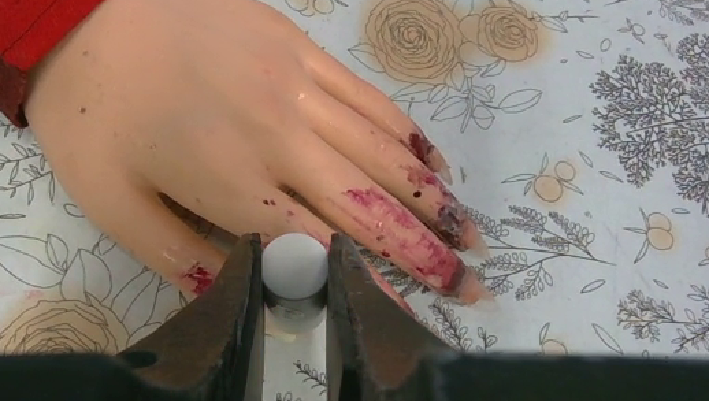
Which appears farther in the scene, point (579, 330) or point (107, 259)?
point (579, 330)

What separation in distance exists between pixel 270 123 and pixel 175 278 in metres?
0.05

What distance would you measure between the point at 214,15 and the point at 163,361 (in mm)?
124

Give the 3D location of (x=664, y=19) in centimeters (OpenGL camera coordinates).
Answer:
(13.7, 8.0, -27.2)

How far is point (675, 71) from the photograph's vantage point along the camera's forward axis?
10.41 inches

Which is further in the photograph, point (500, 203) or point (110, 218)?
point (500, 203)

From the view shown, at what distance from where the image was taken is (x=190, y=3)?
0.556 ft

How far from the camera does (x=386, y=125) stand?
7.62 inches

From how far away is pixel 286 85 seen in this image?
17.4cm

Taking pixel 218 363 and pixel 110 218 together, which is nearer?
pixel 218 363

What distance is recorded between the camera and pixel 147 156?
162 mm

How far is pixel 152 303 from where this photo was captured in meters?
0.18

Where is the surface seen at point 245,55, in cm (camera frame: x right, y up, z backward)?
(-3.2, 4.2, -17.0)

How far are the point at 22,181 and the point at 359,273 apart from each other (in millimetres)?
128

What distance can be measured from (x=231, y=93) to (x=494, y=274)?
113mm

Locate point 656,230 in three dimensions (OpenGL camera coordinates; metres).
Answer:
(0.115, -0.011, -0.238)

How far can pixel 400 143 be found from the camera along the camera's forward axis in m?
0.20

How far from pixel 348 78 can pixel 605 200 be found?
0.12 meters

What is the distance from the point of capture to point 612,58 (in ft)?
0.85

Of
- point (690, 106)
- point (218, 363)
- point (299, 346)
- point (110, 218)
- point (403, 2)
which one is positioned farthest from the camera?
point (690, 106)

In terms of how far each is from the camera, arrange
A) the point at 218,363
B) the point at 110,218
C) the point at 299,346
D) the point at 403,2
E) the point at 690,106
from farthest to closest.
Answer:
the point at 690,106 → the point at 403,2 → the point at 299,346 → the point at 110,218 → the point at 218,363

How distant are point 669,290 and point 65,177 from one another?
0.707 feet

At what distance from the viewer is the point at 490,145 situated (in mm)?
230
